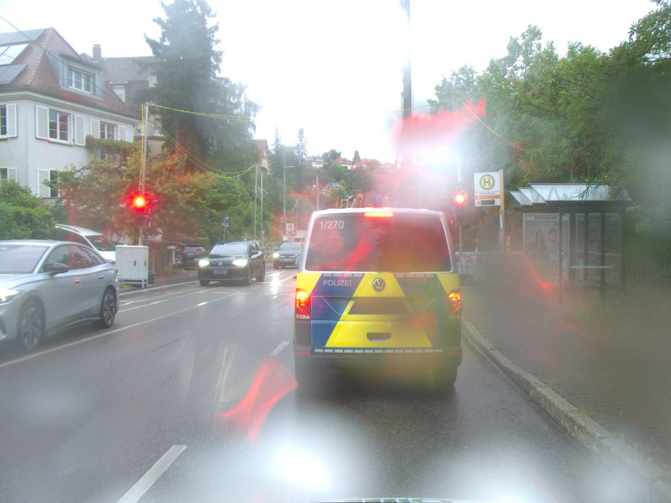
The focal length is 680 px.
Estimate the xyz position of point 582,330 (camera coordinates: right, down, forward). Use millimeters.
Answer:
(4276, 1306, 11580)

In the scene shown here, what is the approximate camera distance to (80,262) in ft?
38.6

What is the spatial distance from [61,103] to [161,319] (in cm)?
2605

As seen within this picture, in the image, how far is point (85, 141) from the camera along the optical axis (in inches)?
1496

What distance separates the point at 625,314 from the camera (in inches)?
474

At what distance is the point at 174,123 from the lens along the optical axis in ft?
173

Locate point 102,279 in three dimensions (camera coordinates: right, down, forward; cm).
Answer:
(-412, 48, 1219)

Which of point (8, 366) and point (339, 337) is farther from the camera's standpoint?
point (8, 366)

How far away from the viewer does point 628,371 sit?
7690mm

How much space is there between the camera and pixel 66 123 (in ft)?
127

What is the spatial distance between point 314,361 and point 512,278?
16457 millimetres

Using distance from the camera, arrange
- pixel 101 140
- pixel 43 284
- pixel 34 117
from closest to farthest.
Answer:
pixel 43 284
pixel 34 117
pixel 101 140

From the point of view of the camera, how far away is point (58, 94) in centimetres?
3578

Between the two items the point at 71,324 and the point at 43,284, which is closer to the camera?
the point at 43,284

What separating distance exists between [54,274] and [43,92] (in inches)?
1083

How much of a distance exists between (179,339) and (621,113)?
9852 mm

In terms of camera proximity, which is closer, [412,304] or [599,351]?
[412,304]

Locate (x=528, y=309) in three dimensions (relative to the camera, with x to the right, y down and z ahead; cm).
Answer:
(432, 124, 1501)

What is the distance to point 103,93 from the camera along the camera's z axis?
39.6m

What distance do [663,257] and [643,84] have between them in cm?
916

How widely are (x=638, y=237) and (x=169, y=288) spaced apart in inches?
631

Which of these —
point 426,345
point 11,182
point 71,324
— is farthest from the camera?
point 11,182

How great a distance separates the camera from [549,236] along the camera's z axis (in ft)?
61.8
